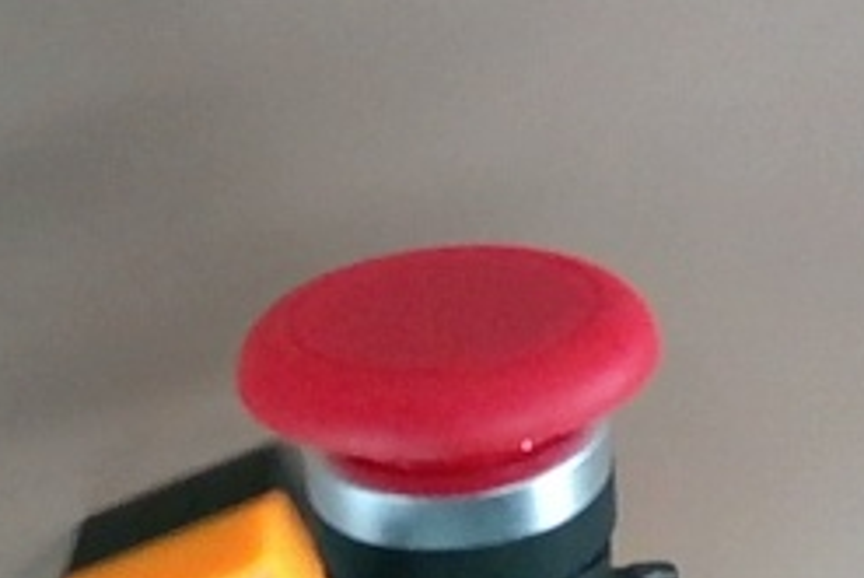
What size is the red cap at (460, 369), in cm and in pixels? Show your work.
Actual size ≈ 3.9 cm
Edges: (239, 369), (652, 369)
Size in pixels = 652 - 239 = 413 px
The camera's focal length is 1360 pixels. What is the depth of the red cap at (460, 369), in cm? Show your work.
Depth = focal length × actual size / size in pixels = 1360 × 3.9 / 413 = 12.8 cm
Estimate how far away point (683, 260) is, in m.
0.41
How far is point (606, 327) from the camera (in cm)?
13.1
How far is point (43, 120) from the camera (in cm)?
37.0
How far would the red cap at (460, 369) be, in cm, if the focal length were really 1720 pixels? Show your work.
Depth = focal length × actual size / size in pixels = 1720 × 3.9 / 413 = 16.2 cm
